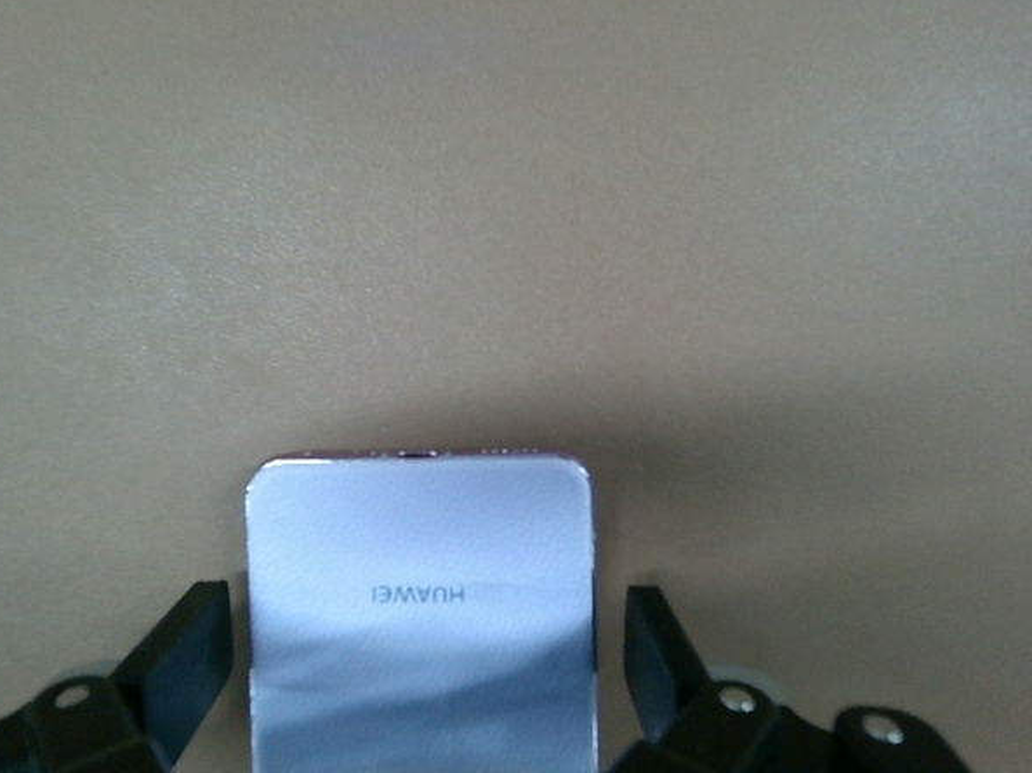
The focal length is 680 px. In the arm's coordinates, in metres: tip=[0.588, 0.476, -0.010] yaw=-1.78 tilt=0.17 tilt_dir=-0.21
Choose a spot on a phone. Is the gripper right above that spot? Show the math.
Phone: pixel (419, 548)
Going straight down, the gripper lands at: (436, 603)
Gap right in the image ≈ -0.002 m
Gap up in the image ≈ 0.019 m
Image right, in the arm's axes = (cos(yaw), sin(yaw)) = (cos(-1.78), sin(-1.78)) = (-0.208, -0.978)
Image up, in the arm's axes = (-sin(yaw), cos(yaw)) = (0.978, -0.208)
Move = gap right × image right + gap up × image up = -0.002 × (-0.208, -0.978) + 0.019 × (0.978, -0.208) = (0.019, -0.002) m
Target = tip + move = (0.588, 0.476) + (0.019, -0.002) = (0.607, 0.474) m
Length of the move = √(0.019² + (-0.002)²) = 0.019 m
Lined up (within 0.02 m)? 0.019 < 0.02, so yes
